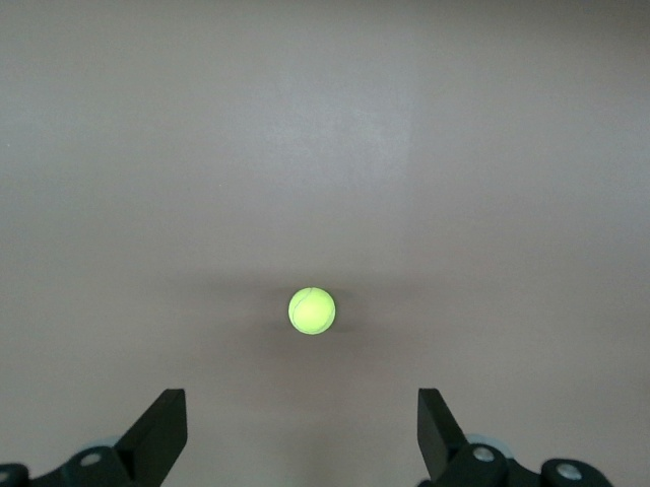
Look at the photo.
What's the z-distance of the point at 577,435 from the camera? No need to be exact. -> Approx. 602 millimetres
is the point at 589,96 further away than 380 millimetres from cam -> Yes
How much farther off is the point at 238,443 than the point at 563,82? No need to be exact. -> Approx. 87 millimetres
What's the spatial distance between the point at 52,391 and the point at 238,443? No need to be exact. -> Approx. 287 millimetres
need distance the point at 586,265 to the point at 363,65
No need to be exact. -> Approx. 421 millimetres
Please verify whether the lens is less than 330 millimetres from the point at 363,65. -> No
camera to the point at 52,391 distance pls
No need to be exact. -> Approx. 581 millimetres
